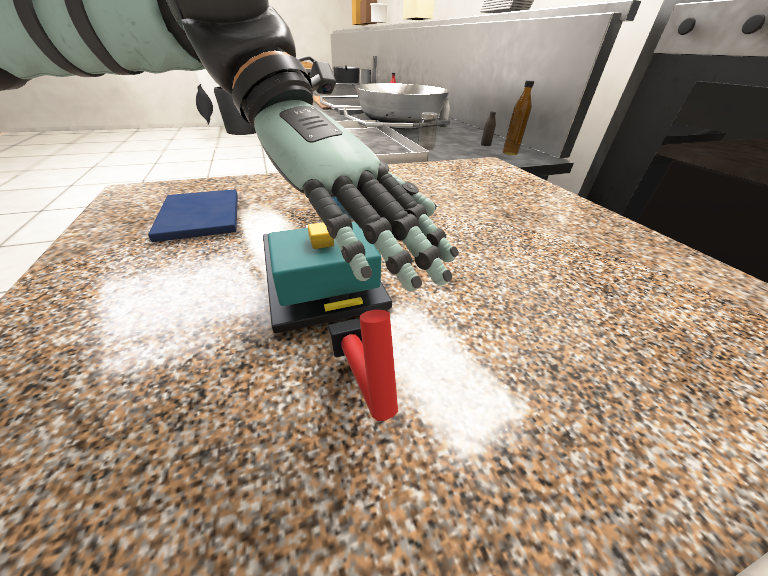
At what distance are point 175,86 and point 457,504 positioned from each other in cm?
645.3

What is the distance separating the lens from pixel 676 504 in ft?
0.88

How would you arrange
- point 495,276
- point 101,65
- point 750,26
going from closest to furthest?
point 101,65 → point 495,276 → point 750,26

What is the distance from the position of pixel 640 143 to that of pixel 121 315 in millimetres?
1534

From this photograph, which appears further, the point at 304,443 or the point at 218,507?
the point at 304,443

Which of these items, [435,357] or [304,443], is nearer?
[304,443]

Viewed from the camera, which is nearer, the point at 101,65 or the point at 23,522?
the point at 23,522

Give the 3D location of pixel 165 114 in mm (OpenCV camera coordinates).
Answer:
(-3499, -2779, 4872)

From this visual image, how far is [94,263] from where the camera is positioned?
51.7cm

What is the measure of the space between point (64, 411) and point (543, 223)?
2.772 feet

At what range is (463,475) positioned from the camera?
280 mm

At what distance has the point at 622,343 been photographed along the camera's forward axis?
1.366 feet

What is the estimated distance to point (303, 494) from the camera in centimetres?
26.4

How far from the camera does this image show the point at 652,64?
1.00m

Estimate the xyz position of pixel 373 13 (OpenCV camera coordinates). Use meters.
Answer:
(-0.099, -2.600, 2.882)

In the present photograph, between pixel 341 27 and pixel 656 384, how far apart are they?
6427 mm

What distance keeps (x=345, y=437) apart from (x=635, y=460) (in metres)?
0.28

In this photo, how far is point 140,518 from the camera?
24.6 cm

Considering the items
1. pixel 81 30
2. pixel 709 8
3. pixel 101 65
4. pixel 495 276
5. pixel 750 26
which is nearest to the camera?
pixel 81 30

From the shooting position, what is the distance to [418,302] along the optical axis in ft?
1.54

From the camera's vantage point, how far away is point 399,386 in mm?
351

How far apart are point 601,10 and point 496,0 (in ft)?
2.35

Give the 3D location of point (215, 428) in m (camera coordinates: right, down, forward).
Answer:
(-0.169, 0.141, 0.306)
